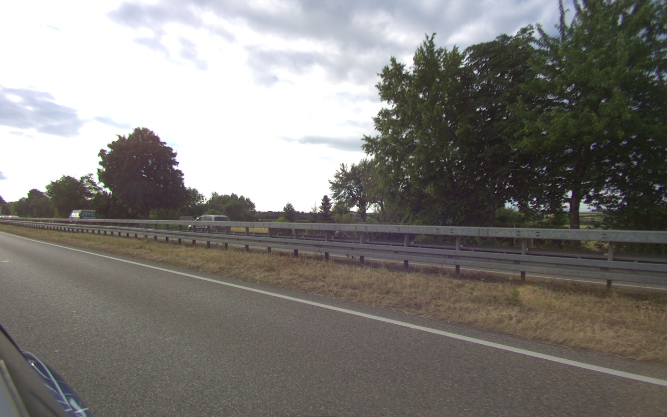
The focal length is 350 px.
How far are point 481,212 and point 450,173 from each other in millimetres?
2714

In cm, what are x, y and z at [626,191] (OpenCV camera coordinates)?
(1362, -71, 1583)

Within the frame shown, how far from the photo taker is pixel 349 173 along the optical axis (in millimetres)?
70512

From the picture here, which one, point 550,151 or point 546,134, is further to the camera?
point 550,151

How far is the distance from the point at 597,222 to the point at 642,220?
1.49 m

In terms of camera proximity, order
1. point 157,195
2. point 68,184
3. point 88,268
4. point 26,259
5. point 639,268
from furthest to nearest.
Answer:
point 68,184, point 157,195, point 26,259, point 88,268, point 639,268

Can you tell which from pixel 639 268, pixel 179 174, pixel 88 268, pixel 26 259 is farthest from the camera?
pixel 179 174

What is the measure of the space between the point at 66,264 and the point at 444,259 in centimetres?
1069

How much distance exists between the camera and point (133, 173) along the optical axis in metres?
45.5

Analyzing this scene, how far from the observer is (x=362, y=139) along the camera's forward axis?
22.3 meters

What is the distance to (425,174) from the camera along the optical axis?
64.1 feet

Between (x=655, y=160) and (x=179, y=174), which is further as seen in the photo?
(x=179, y=174)

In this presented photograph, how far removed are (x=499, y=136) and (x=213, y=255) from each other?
42.7ft

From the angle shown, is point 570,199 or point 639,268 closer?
point 639,268

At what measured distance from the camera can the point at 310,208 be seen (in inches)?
1515

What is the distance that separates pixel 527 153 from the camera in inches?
668

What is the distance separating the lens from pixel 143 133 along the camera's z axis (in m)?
48.3

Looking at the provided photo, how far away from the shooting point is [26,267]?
1008 cm

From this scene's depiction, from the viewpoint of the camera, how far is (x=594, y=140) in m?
12.7

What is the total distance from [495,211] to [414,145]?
5531mm

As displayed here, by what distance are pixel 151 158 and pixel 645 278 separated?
52.0 metres

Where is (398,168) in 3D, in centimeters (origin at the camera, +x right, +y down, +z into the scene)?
(411, -224, 2042)

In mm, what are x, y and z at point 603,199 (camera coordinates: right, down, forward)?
(11976, -315, 15061)
